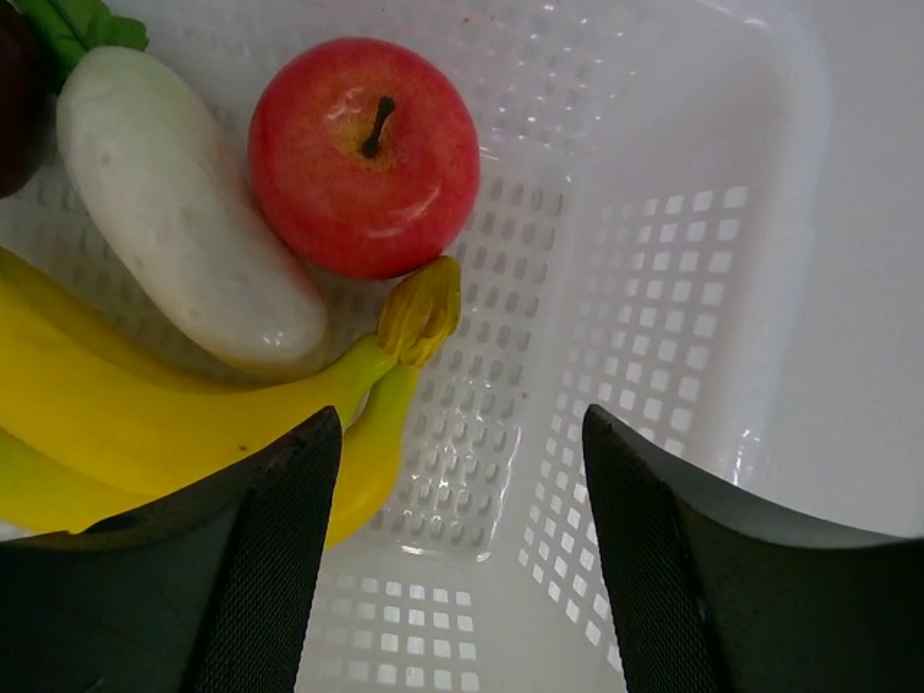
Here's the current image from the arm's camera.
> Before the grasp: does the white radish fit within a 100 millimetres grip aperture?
yes
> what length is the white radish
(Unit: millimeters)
121
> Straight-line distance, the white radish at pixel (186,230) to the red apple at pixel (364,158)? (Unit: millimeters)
64
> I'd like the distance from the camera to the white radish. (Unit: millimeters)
187
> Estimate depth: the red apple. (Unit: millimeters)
180
